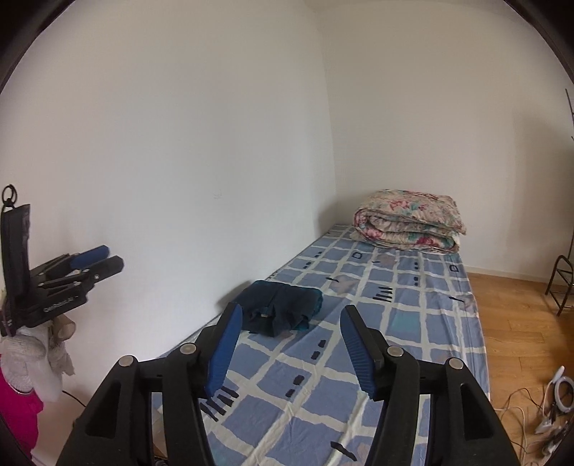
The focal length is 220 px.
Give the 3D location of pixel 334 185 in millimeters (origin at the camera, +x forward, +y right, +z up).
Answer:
(1784, 388, 534)

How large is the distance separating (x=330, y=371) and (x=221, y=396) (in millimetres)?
313

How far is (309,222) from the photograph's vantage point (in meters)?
1.45

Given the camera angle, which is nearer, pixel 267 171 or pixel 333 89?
pixel 267 171

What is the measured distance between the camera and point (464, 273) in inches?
34.98

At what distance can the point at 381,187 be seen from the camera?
159.7 cm

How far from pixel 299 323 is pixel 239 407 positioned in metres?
0.34

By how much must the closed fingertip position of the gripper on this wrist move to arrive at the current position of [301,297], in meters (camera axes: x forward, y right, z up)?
(0.644, 0.044, -0.138)

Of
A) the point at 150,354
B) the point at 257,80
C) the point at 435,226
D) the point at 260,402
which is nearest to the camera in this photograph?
the point at 260,402

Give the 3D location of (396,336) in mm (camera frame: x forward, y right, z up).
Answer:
(628, 359, -294)

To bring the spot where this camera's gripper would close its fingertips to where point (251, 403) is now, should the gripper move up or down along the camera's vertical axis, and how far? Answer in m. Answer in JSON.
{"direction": "down", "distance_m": 0.367}

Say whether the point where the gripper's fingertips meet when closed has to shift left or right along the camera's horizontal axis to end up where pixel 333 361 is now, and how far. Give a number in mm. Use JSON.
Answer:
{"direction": "right", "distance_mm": 129}

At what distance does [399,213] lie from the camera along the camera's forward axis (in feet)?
3.80

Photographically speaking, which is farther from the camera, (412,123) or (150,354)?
(412,123)

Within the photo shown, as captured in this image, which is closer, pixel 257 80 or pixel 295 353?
pixel 295 353

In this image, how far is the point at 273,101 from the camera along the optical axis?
3.124 feet

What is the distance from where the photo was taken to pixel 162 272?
62.0cm

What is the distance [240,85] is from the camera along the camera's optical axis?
748mm

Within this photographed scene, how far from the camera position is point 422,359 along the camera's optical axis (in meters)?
0.51

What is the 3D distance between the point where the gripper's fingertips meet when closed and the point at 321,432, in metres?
0.46

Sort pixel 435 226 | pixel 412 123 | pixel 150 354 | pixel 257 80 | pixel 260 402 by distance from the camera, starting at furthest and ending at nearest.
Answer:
pixel 412 123
pixel 435 226
pixel 257 80
pixel 150 354
pixel 260 402

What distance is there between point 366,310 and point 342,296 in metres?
0.13

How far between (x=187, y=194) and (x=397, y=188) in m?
1.50

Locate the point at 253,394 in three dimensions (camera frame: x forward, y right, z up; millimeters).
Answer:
(492, -96, -390)

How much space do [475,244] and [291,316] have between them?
1645 mm

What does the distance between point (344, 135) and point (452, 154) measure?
89.2 cm

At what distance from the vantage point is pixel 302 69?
3.702 feet
